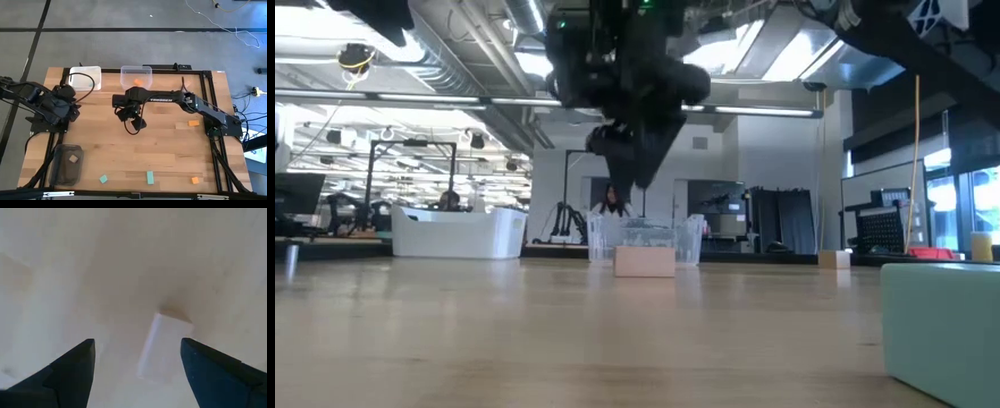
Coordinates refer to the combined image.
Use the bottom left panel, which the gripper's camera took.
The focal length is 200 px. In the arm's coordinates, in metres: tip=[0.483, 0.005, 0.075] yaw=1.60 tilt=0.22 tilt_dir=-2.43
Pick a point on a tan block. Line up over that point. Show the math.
Tan block: at (160, 346)
Spot straight below the gripper: (142, 321)
Gap right in the picture ≈ 0.017 m
Gap up in the picture ≈ -0.019 m
Picture right, in the arm's axes = (cos(yaw), sin(yaw)) = (cos(1.60), sin(1.60)) = (-0.029, 1.000)
Picture up, in the arm's axes = (-sin(yaw), cos(yaw)) = (-1.000, -0.029)
Move = gap right × picture right + gap up × picture up = 0.017 × (-0.029, 1.000) + (-0.019) × (-1.000, -0.029) = (0.019, 0.018) m
Target = tip + move = (0.483, 0.005) + (0.019, 0.018) = (0.502, 0.023) m
Length of the move = √(0.019² + 0.018²) = 0.026 m
Lined up before the move (within 0.02 m)? 0.026 ≥ 0.02, so no
